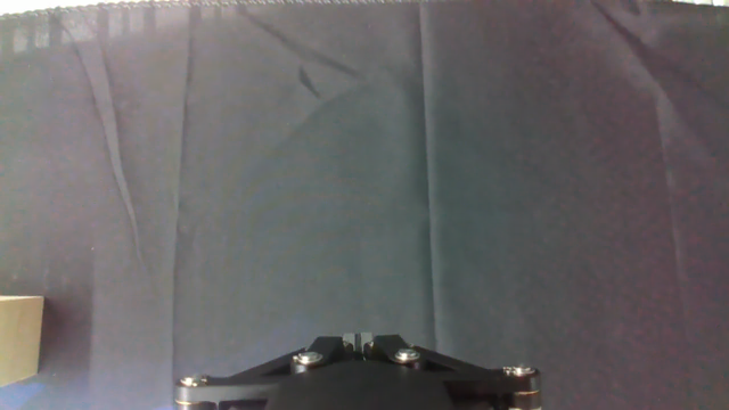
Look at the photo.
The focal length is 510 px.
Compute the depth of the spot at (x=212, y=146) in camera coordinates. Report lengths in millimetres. 439 millimetres
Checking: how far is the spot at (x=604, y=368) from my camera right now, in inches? 16.9 inches
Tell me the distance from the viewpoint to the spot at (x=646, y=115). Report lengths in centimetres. 46.6 centimetres
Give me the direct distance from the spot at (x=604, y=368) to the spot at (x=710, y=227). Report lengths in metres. 0.158 metres
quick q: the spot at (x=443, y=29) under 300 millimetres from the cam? no
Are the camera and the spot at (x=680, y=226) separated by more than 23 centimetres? yes
